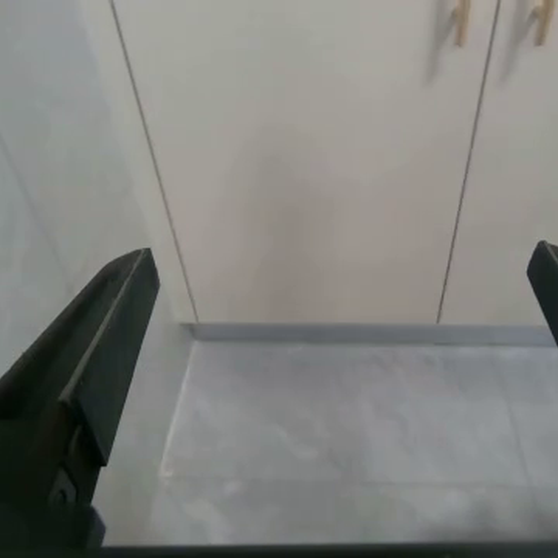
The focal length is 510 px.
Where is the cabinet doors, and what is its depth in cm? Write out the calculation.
Position in the image: (310, 140)
Edges: (155, 161), (465, 161)
Span in pixels = 465 − 155 = 310 px
Real span ≈ 37.9 cm
Depth = focal length × real span ÷ span in pixels = 510 × 37.9 ÷ 310 = 62.4 cm
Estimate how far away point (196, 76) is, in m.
0.550
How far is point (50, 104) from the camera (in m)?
0.479
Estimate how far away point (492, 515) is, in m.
0.703
